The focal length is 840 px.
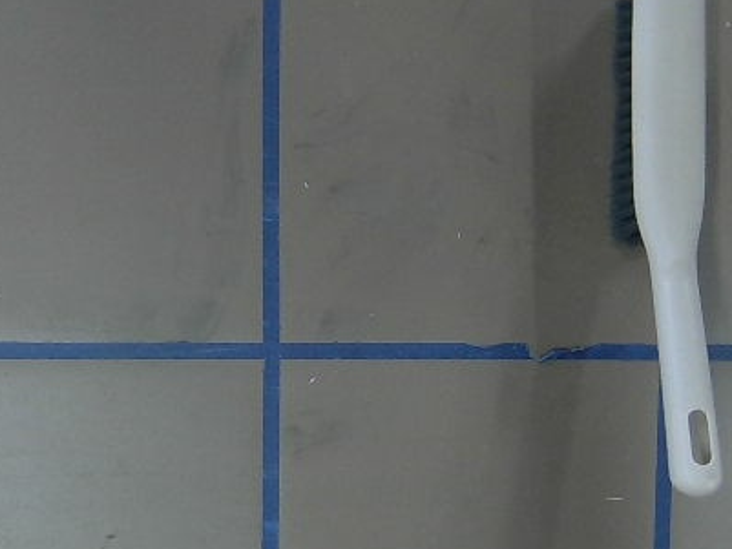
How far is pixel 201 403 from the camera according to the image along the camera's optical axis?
1.607ft

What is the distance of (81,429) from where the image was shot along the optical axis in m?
0.484

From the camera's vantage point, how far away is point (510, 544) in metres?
0.505

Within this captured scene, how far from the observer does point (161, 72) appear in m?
0.489

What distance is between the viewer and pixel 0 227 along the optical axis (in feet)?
1.577

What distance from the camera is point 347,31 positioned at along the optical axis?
49.8 cm

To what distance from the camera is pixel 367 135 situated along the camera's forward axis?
0.499m

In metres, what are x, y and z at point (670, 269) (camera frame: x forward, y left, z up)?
(0.456, -0.163, 0.003)

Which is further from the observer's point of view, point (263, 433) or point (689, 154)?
point (263, 433)

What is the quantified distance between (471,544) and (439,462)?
0.054m

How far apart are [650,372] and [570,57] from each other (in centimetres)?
19.5

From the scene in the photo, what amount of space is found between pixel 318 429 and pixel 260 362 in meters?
0.053

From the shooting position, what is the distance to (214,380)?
0.491 meters

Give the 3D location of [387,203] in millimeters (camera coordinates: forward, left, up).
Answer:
(500, -13, 42)

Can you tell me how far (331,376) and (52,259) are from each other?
6.88 inches

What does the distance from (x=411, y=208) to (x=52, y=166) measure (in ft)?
0.684

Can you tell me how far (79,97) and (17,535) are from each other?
256 mm

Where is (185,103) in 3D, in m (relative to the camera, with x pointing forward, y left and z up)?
(0.490, 0.104, 0.099)

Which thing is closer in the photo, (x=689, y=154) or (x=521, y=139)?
(x=689, y=154)

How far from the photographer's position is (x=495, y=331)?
50.5 centimetres
